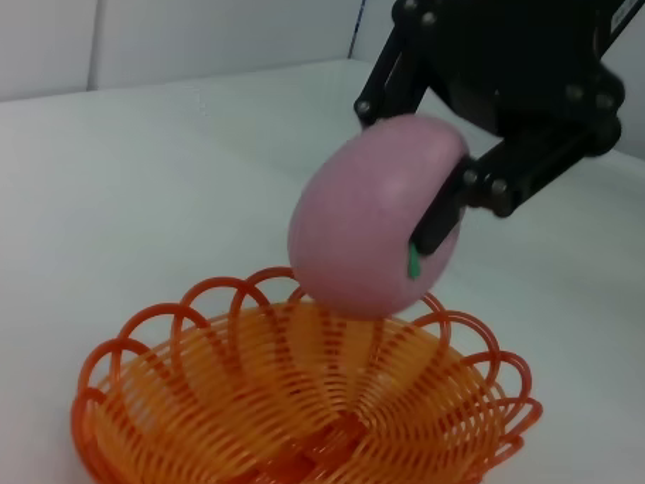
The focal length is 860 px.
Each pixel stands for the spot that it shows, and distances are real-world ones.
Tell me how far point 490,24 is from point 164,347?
5.93 inches

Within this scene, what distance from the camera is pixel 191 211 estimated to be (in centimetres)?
47.0

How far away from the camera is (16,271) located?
370 millimetres

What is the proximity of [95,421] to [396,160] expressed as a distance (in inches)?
4.66

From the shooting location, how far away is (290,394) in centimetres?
32.2

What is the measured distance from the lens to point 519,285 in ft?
1.582

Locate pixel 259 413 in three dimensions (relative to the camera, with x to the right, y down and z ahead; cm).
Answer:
(-2.3, 6.2, 31.0)

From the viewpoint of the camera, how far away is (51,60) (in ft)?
1.872

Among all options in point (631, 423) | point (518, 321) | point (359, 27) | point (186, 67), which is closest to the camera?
point (631, 423)

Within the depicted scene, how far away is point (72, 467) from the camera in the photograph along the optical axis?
27.1cm

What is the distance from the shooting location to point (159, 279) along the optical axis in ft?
1.290

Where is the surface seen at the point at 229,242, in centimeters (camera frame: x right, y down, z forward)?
(-4.8, 0.0, 44.6)

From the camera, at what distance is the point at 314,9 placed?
80.6cm

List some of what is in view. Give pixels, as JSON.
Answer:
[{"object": "peach", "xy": [365, 239]}]

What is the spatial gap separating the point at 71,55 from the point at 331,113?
217 millimetres

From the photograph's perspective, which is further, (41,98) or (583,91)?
(41,98)

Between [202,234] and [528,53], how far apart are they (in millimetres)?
227

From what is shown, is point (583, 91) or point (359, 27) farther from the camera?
point (359, 27)
